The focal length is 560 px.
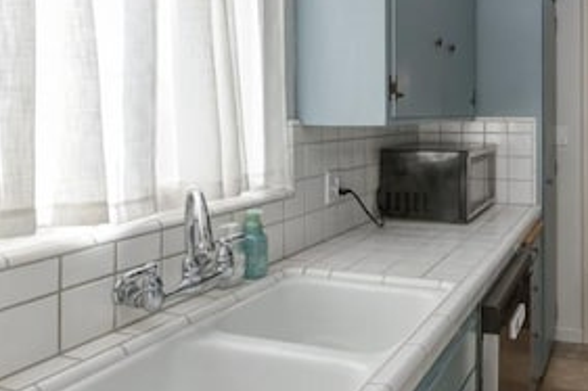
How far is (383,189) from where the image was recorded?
7.57 ft

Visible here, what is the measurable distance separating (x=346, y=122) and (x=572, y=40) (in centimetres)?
179

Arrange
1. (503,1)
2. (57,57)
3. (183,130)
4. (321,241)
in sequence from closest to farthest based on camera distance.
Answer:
(57,57) → (183,130) → (321,241) → (503,1)

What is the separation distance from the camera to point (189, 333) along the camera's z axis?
1.30 meters

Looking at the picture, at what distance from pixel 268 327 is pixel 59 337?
48 cm

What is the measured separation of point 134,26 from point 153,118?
0.66 ft

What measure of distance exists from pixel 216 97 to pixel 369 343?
0.74 metres

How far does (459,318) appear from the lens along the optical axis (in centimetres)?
126

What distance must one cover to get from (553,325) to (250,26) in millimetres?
2346

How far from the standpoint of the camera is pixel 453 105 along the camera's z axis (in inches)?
88.9

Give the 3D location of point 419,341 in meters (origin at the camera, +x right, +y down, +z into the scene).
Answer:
(0.24, 0.27, 1.07)

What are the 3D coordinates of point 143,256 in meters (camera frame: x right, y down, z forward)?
(-0.30, 0.12, 1.35)

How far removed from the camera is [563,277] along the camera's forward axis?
2.94 meters

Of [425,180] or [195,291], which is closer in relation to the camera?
[195,291]

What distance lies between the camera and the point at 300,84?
1821 mm

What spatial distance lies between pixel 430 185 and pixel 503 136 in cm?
69

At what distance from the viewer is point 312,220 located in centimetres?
192

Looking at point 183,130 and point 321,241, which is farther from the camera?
point 321,241

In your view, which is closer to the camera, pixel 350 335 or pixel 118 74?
pixel 118 74

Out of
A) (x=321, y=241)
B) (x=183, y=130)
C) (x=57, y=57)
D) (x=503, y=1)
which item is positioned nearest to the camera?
(x=57, y=57)

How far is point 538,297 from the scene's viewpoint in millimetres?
2535

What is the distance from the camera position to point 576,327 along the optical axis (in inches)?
117

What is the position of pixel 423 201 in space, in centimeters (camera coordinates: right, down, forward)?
(52, 2, 219)
